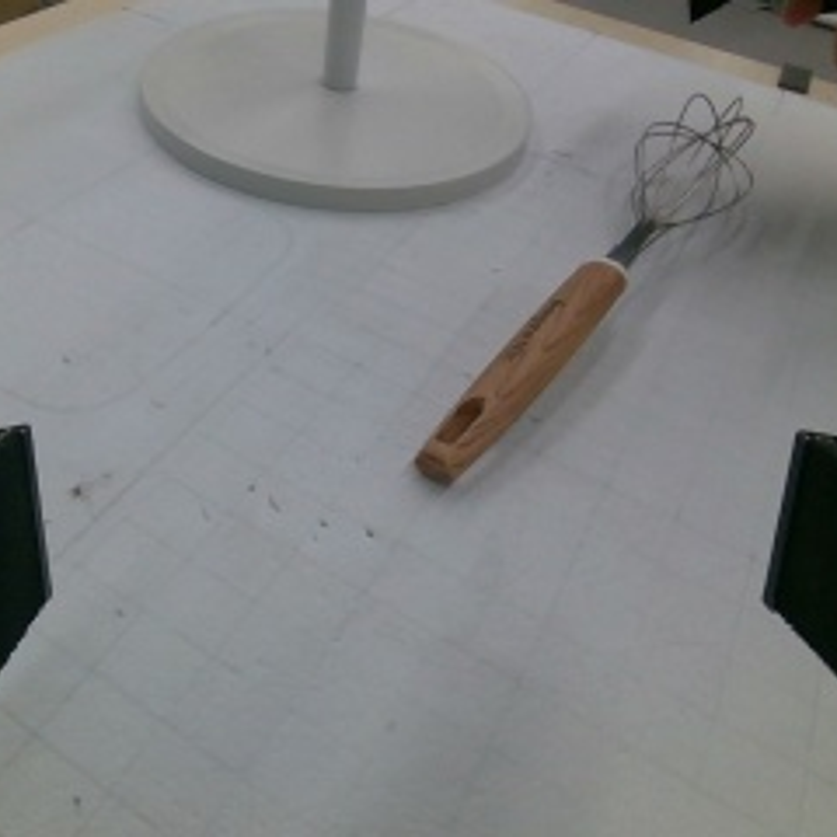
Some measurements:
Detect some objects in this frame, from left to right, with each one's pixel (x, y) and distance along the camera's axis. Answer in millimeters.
1. white round stand: [333, 109], 391 mm
2. whisk with wooden handle: [688, 169], 411 mm

